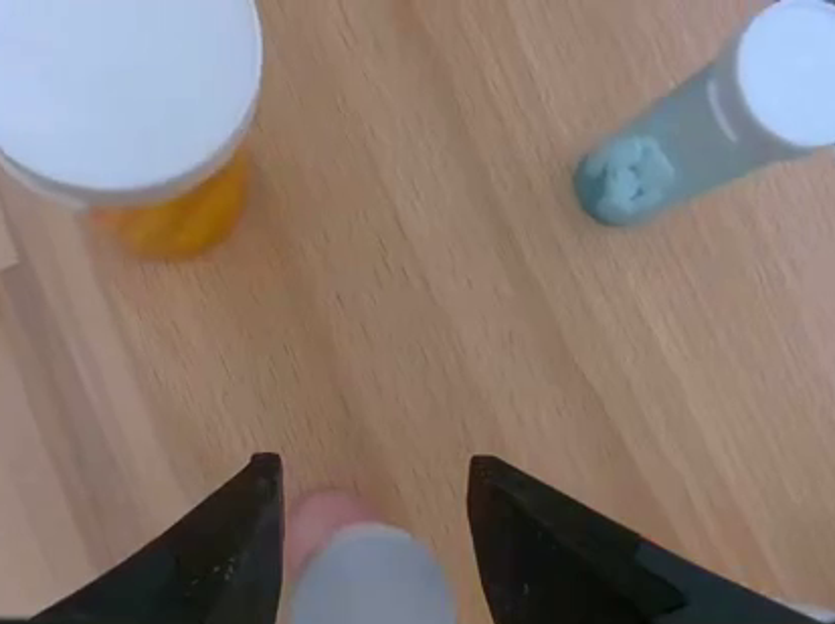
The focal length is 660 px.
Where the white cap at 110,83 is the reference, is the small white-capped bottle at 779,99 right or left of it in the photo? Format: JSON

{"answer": "right"}

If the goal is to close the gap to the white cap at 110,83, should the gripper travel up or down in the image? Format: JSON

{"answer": "up"}

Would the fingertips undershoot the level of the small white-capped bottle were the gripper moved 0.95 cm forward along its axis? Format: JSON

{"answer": true}

